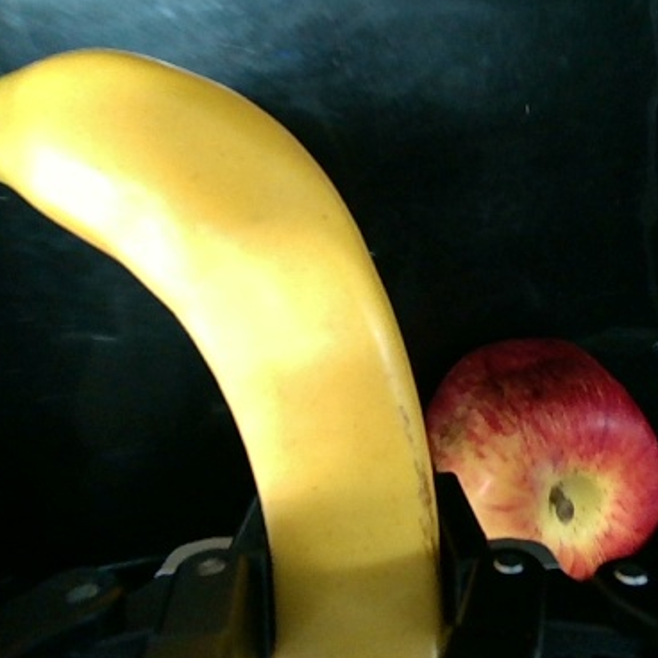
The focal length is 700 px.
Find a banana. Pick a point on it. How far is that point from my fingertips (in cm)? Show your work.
Where the fingertips would meet: at (366, 509), depth ≈ 16.4 cm
Banana: at (151, 160), depth ≈ 10.5 cm
Ahead = object depth − fingertip depth = 10.5 − 16.4 = -5.9 cm
Right of the fingertips ≈ -2.9 cm
Down from the fingertips ≈ -7.6 cm
Total distance = √(ahead² + right² + down²) = √((-5.9)² + (-2.9)² + (-7.6)²) = 10.0 cm
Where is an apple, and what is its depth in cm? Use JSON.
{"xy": [556, 458], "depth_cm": 20.8}
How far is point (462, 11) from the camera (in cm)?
21.9
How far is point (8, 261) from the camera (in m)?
0.218
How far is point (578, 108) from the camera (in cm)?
23.5
